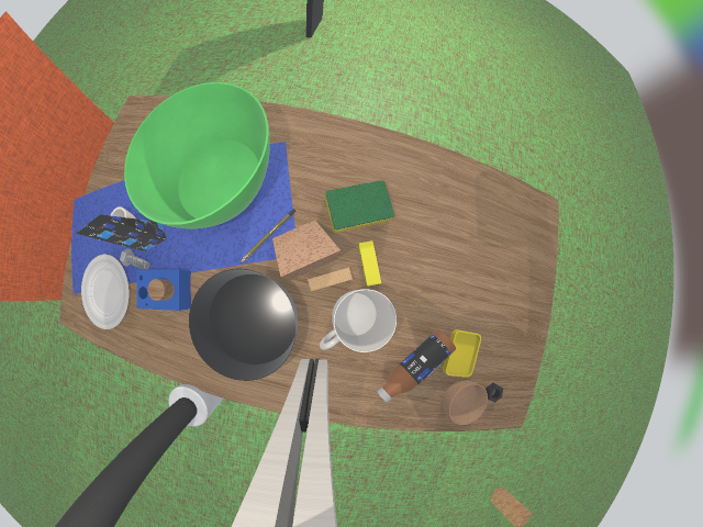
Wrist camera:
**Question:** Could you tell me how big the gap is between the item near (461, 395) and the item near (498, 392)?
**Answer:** 0.02 meters.

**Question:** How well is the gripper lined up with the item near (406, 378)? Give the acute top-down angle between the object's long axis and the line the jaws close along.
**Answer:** 39 deg.

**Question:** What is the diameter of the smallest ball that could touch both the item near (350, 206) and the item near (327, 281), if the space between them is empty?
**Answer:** 0.07 meters.

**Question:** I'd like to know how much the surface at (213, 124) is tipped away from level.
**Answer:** 71 deg.

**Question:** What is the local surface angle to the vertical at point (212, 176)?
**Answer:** 90 deg.

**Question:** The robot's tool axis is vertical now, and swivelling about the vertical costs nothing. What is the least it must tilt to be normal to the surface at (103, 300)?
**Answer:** 0 deg.

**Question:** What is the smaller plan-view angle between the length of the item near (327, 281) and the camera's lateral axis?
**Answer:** 16 deg.

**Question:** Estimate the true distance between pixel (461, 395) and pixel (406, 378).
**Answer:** 0.18 meters.

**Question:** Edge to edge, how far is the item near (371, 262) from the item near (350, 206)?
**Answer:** 0.03 meters.

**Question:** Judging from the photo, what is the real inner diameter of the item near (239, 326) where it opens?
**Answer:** 0.17 meters.

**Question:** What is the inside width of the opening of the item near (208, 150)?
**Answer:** 0.25 meters.

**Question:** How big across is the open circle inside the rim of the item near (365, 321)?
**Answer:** 0.09 meters.

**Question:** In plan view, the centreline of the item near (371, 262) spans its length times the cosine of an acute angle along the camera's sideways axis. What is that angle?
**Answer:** 79 deg.

